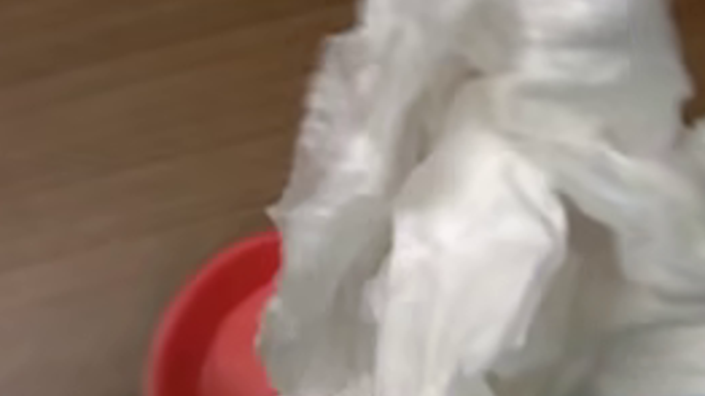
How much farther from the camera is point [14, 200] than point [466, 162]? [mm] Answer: 256 millimeters
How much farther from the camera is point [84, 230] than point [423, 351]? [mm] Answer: 254 millimeters
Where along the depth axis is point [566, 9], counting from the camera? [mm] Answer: 87 millimeters
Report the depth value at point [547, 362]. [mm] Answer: 85 millimeters
